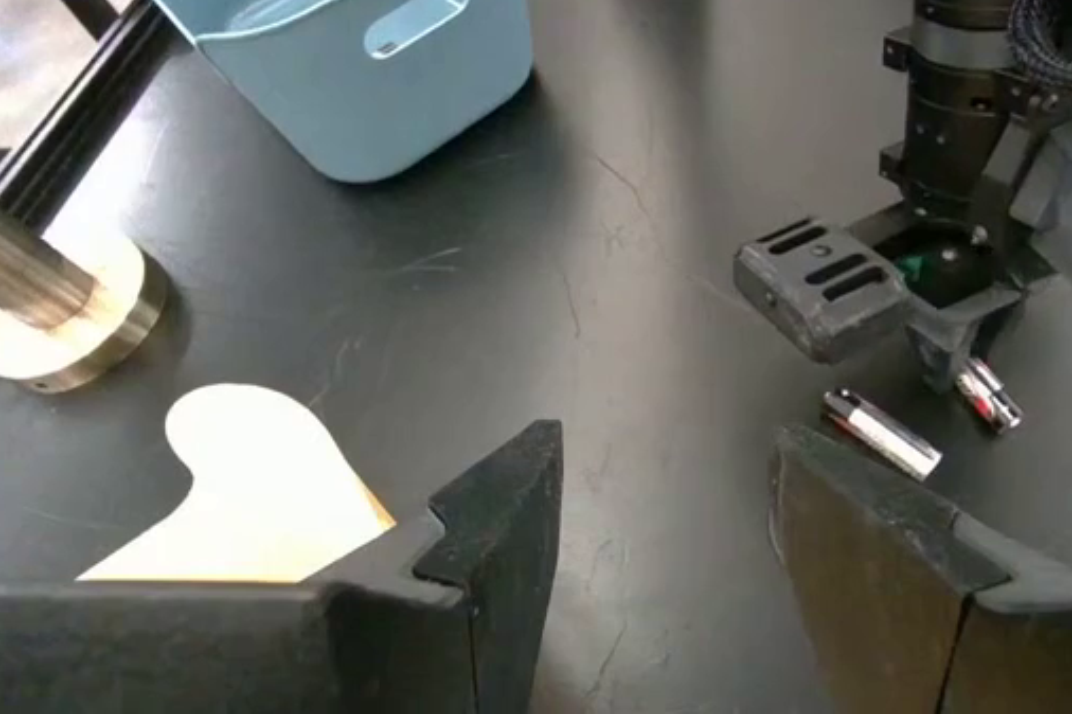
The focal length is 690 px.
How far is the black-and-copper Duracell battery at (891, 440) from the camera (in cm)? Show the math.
Actual span ≈ 5.4 cm
Endpoints: (825, 394), (933, 469)
Span in pixels = √((933 - 825)² + (469 - 394)²) = 131 px
Depth = focal length · actual span / span in pixels = 690 · 5.4 / 131 = 28.4 cm
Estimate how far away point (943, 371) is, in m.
0.285
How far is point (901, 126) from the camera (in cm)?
40.2
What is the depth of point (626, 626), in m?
0.278
